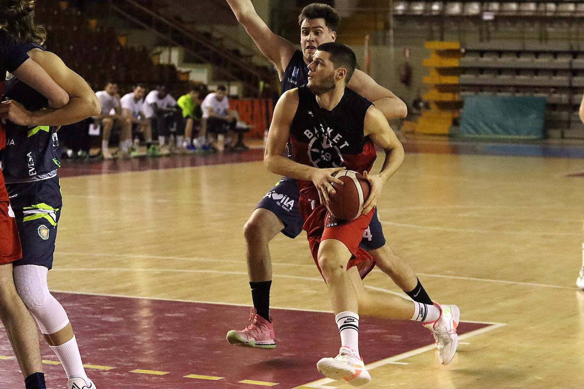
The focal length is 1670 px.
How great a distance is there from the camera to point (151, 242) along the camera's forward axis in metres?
15.6

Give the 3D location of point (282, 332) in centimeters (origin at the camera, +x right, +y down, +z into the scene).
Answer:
(-6, 79, 958)

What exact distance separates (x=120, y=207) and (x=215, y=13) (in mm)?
33764

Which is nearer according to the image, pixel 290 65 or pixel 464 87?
pixel 290 65

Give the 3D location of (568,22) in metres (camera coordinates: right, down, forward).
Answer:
(8.54, -5.32, 51.66)

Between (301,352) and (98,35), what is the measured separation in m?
37.1

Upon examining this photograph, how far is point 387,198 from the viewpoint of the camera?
21945 mm

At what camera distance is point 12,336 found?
6.59 meters

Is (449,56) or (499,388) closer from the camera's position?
(499,388)

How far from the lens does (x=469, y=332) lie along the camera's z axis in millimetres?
9576

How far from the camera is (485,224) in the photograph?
17763 millimetres

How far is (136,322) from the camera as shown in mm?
9992

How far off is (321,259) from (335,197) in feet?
0.96

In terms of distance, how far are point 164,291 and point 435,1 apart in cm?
4363

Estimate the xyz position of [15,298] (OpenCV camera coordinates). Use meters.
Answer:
(-1.08, 0.41, 6.53)

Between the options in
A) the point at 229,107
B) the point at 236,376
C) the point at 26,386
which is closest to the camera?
the point at 26,386

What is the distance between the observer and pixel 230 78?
168 ft

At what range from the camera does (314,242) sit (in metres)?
8.17

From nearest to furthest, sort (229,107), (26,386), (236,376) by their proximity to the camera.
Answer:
(26,386), (236,376), (229,107)

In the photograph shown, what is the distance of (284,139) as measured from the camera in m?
7.94

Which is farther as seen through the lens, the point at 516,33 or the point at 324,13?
the point at 516,33

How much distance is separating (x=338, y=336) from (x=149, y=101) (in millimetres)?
26510

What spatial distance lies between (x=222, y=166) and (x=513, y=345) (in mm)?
22084
